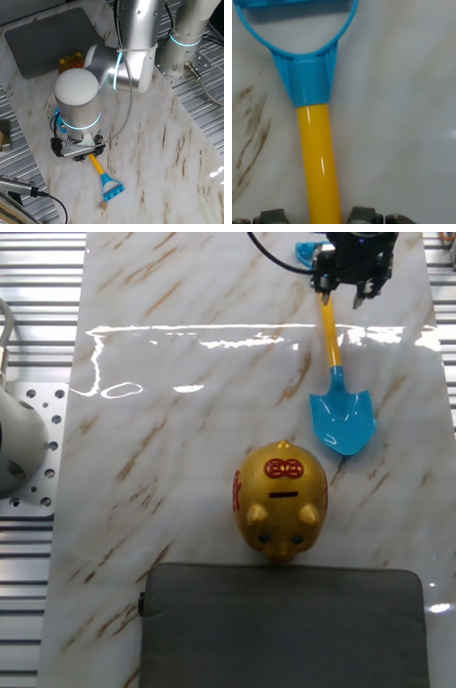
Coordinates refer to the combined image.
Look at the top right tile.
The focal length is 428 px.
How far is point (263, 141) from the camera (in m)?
0.264
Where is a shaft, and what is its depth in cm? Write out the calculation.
Pixel: (320, 162)
Opposite edges: (304, 170), (334, 166)
Size in the image = sqrt((334 - 304)**2 + (170 - 166)**2) = 30 px
Real size ~ 1.7 cm
Depth = focal length * real size / size in the image = 428 * 1.7 / 30 = 24.3 cm
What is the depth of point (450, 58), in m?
0.267
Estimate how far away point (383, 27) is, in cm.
26.7
